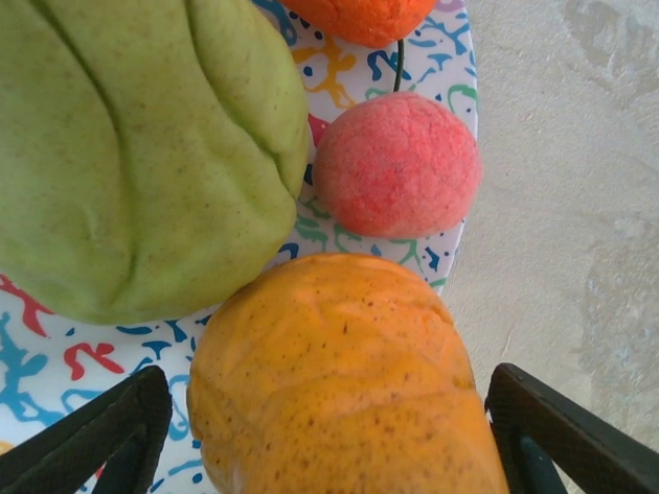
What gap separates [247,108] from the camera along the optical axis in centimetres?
6.2

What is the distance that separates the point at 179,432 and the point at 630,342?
177 millimetres

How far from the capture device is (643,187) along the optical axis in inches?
6.69

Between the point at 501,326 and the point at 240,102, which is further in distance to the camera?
the point at 501,326

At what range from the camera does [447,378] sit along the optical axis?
70 millimetres

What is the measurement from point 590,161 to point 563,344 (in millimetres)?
73

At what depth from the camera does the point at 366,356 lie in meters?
0.066

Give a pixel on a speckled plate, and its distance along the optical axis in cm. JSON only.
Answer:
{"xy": [55, 352], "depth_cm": 10.4}

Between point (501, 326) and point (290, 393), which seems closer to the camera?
point (290, 393)

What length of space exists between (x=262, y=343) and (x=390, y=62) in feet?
0.324

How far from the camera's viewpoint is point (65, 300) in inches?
2.76

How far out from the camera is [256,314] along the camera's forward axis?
0.079 meters

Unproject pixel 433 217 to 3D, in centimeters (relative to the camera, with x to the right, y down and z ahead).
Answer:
(2.5, -0.7, 9.7)

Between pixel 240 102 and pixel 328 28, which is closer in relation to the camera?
pixel 240 102

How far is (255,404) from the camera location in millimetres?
67

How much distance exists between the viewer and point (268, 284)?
85 millimetres

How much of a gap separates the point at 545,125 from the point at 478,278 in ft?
0.212

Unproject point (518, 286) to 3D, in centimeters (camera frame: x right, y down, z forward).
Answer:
(7.0, 1.5, 15.3)
